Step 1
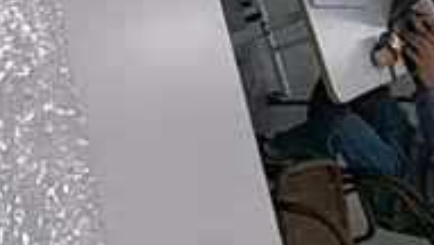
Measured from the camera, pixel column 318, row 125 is 1.72 metres away.
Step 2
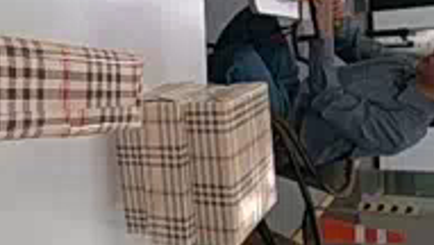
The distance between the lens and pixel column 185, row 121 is 0.35 metres.
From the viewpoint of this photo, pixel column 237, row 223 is 0.36 metres away.
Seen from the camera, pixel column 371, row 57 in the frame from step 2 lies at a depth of 1.96 metres.
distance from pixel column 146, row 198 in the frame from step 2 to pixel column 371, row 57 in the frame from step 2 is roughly 1.73 metres
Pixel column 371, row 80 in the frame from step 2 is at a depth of 1.83 metres.
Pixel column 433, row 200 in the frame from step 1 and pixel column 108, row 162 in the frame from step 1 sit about 1.63 metres from each other.
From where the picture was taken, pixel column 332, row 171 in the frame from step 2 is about 2.00 metres away.
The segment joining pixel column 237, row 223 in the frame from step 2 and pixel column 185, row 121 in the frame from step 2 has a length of 0.08 metres.
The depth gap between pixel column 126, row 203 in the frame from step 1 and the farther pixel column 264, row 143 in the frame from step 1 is 1.86 metres.
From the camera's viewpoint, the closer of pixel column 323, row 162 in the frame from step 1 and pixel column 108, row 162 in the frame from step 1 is pixel column 108, row 162 in the frame from step 1.
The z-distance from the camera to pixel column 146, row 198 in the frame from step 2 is 0.38 metres.
